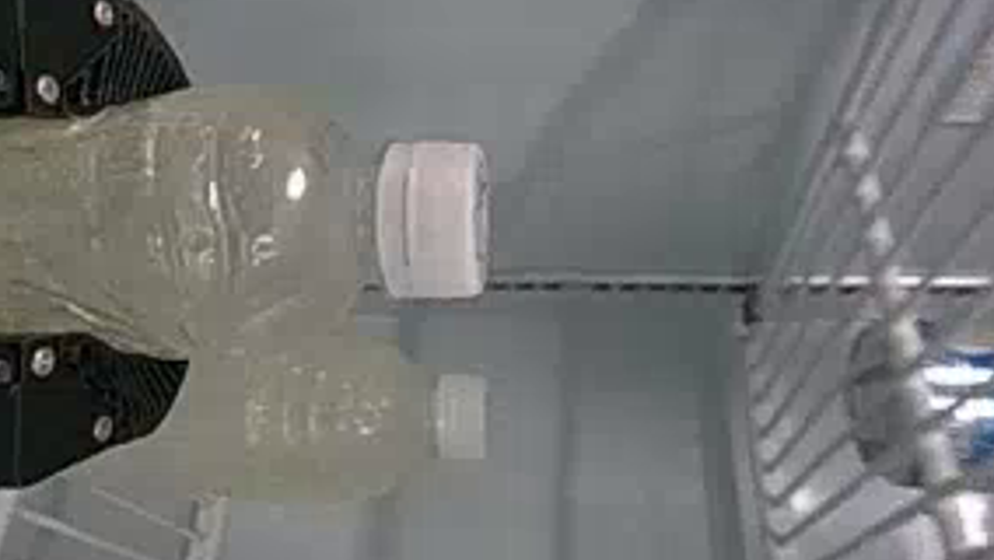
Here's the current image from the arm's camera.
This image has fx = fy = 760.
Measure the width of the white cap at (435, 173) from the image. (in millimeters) Close to 19 mm.
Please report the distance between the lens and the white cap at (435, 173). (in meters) I'd say 0.137 m.
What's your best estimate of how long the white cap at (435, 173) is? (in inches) I'd put the white cap at (435, 173) at 1.2 in.
